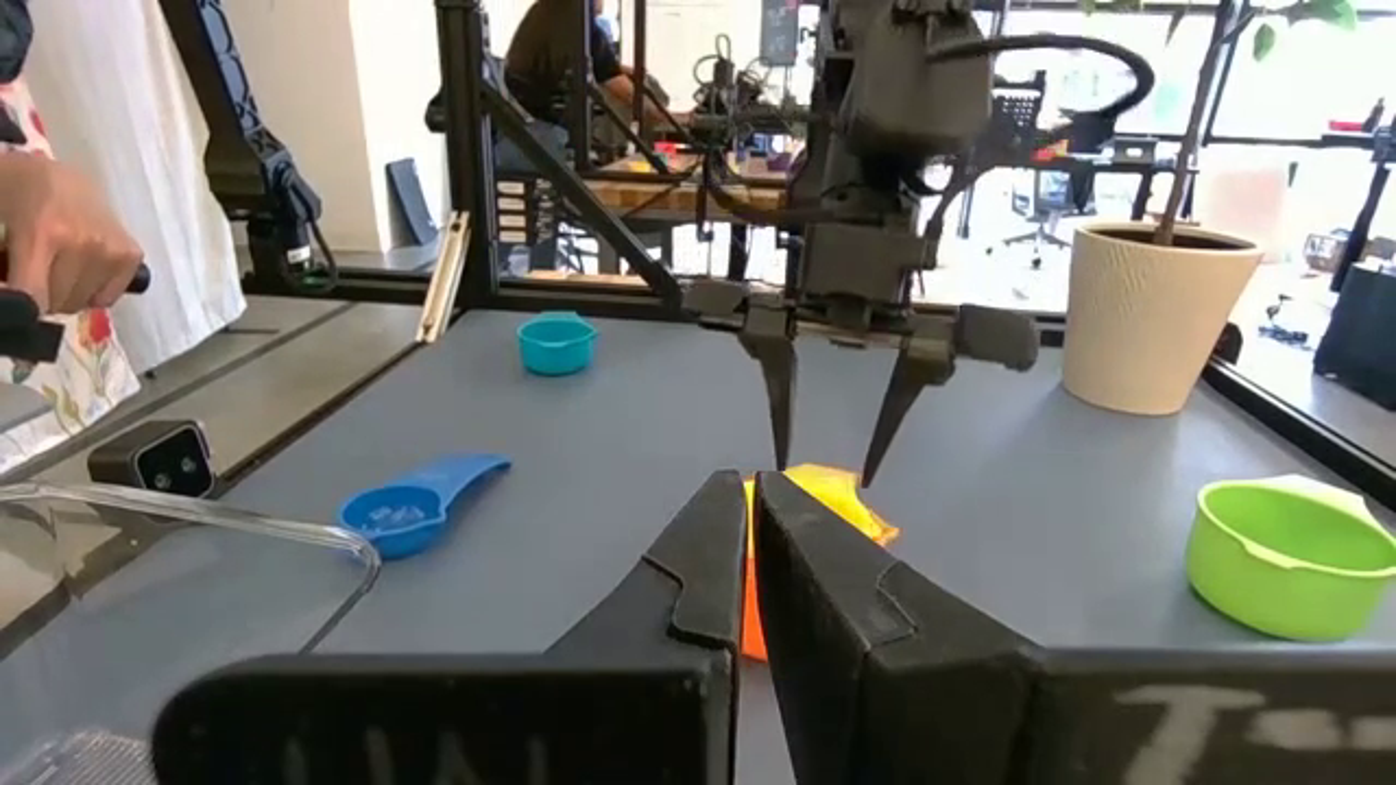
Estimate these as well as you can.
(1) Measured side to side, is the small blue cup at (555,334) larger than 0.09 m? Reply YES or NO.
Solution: NO.
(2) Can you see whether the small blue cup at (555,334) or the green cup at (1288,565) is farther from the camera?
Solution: small blue cup
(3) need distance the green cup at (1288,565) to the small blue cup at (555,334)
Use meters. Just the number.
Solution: 0.540
